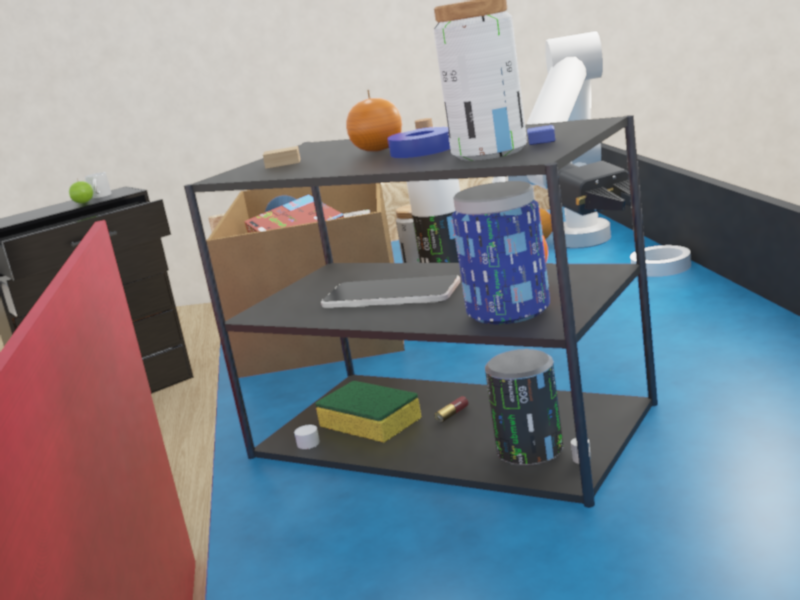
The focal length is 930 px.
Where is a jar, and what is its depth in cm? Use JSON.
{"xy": [479, 79], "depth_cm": 87.2}
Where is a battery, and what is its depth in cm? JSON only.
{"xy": [451, 409], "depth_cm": 114.9}
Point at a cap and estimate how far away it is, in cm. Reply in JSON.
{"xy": [307, 437], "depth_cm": 113.1}
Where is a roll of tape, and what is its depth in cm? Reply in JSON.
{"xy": [666, 267], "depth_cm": 155.4}
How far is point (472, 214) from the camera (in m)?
0.921
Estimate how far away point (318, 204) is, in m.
1.261
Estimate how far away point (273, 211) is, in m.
1.504
